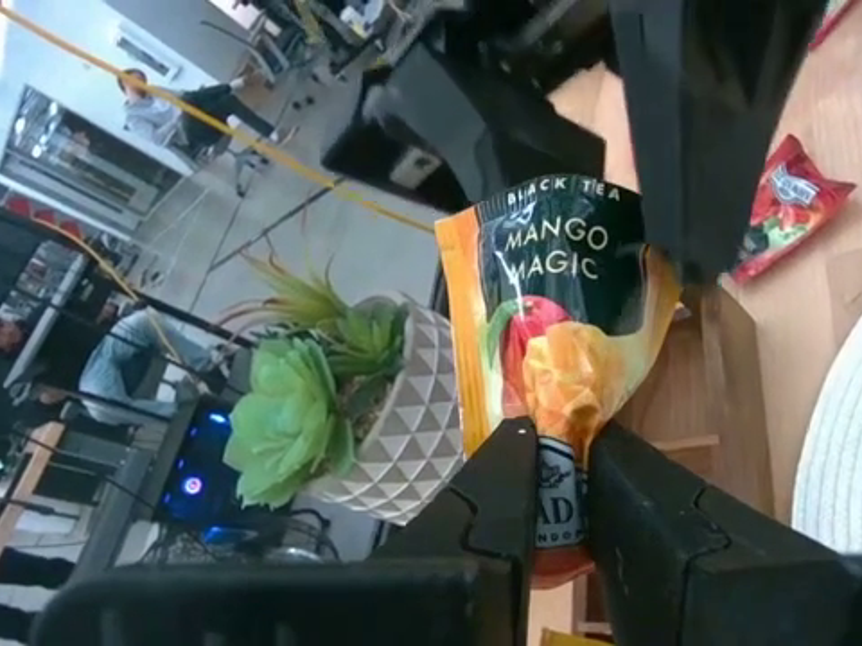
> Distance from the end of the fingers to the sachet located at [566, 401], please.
0.8 in
